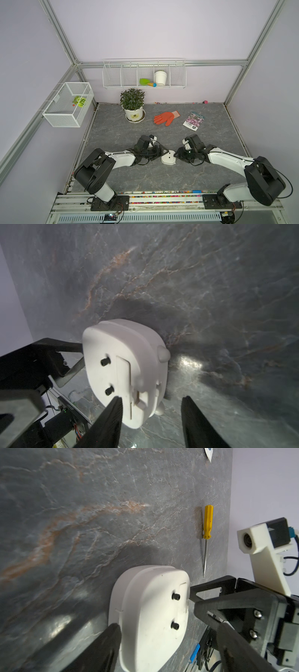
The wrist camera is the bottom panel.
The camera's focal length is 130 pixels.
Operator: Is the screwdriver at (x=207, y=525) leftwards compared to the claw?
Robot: No.
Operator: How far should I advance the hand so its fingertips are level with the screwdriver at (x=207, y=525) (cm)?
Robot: 21.4 centimetres.
